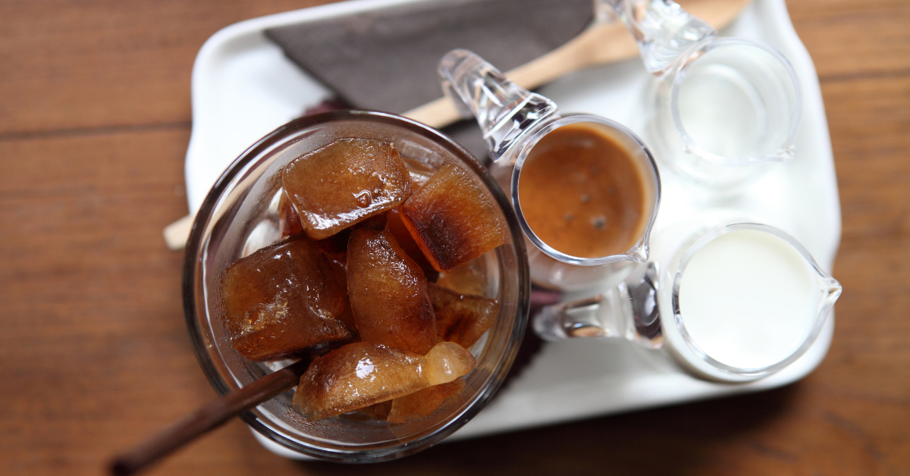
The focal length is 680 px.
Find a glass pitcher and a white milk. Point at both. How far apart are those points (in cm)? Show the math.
Glass pitcher: pixel (710, 302), depth: about 21.4 cm
White milk: pixel (748, 299), depth: about 21.5 cm
Offset in the image plane: about 1.2 cm
Depth offset = 21.5 - 21.4 = 0.1 cm
Total distance = sqrt(offset in the image plane^2 + depth offset^2) = sqrt(1.2^2 + 0.1^2) = 1.2 cm
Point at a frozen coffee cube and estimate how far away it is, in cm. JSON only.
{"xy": [373, 377], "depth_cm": 15.5}
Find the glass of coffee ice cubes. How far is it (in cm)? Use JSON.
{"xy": [358, 283], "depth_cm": 16.1}
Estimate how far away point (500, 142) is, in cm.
20.4
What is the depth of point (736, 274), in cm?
21.6
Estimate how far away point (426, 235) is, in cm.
16.8
